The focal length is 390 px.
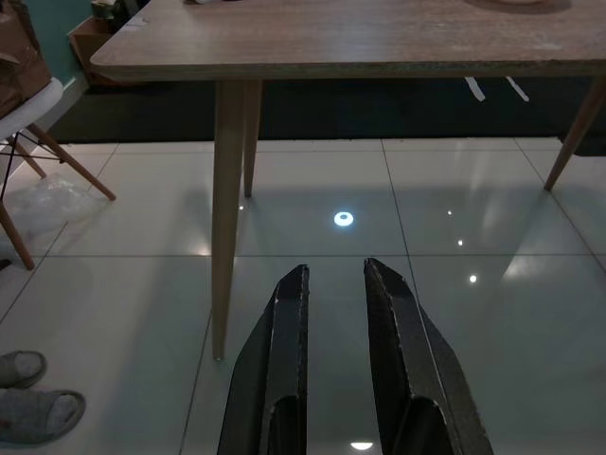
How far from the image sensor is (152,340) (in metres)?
0.931

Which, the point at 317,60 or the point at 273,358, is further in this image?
the point at 317,60

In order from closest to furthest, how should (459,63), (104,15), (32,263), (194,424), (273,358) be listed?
(273,358), (459,63), (194,424), (32,263), (104,15)

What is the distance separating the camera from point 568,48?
0.429m

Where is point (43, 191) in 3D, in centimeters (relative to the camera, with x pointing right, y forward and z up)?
(-88.3, 127.1, 12.3)

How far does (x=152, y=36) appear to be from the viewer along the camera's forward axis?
0.496 meters

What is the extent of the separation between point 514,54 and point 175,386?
870mm

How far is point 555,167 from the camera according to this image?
4.112 feet

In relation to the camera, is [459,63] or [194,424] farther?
[194,424]

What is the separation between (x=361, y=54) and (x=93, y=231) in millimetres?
1055

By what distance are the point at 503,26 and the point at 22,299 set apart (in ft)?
3.964

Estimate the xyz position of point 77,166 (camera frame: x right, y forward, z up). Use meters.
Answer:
(-0.707, 1.170, 0.188)

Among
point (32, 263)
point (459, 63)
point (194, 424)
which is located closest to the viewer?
point (459, 63)

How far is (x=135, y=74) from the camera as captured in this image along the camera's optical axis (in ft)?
1.424

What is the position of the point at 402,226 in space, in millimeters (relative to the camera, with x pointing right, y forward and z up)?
(297, 1222, 6)

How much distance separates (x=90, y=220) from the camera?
3.964 ft

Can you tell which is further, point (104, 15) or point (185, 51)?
point (104, 15)

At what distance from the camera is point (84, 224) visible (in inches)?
47.17

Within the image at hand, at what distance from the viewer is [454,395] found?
67mm

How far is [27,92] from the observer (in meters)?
0.955

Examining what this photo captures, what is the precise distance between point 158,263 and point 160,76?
0.760 metres

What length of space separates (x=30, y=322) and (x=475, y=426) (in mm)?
1170

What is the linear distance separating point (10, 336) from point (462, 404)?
1.173 metres
